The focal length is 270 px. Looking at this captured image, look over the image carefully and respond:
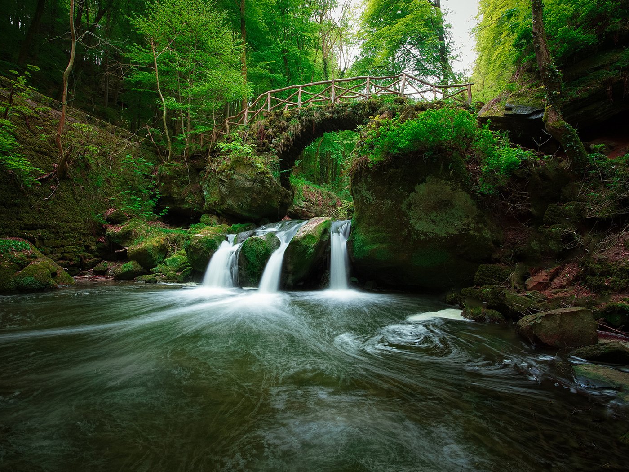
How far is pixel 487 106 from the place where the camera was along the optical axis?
8.10 metres

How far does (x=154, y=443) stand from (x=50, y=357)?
88.5 inches

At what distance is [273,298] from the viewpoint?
22.1 feet

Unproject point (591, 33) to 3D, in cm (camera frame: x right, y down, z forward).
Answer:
(615, -450, 638)

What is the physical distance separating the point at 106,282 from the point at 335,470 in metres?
9.13

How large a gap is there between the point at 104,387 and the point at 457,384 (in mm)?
3346

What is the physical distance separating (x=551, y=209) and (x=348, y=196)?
16.2 metres

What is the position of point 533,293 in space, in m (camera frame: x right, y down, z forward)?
(3.80, 1.00, 4.92)

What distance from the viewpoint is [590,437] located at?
200cm

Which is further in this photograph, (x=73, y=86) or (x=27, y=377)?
(x=73, y=86)

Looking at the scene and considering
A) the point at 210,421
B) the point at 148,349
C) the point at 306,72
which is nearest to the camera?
the point at 210,421

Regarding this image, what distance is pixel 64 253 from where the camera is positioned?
840 cm

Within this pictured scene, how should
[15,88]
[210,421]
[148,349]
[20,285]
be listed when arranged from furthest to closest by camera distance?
[15,88], [20,285], [148,349], [210,421]

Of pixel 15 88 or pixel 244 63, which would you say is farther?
pixel 244 63

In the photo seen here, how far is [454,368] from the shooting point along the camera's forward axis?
3.11m

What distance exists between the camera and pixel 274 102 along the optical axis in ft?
58.5

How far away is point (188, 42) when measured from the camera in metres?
11.4

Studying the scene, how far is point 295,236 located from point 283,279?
131cm

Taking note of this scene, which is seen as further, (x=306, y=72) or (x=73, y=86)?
(x=306, y=72)

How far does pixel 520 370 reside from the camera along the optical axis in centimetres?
306

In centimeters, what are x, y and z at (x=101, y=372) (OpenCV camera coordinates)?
(-218, 139, 267)

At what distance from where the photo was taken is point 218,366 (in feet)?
9.60

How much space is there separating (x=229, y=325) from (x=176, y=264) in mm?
5823
